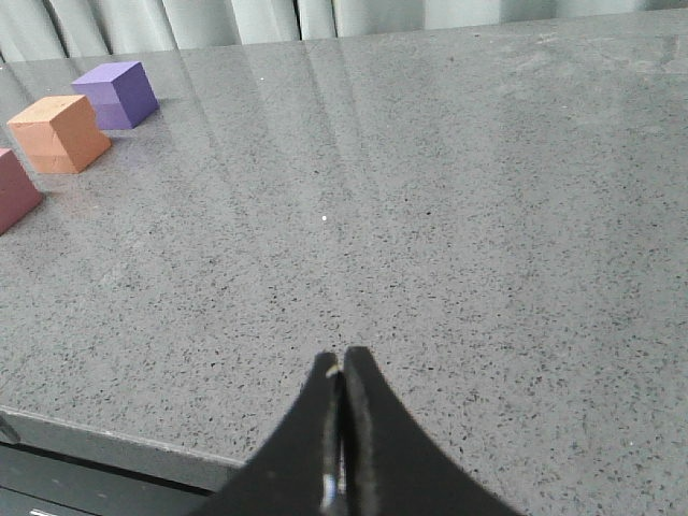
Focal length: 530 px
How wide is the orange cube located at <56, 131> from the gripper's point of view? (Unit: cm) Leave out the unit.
8.4
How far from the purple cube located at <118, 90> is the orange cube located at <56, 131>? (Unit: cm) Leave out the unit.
10.3
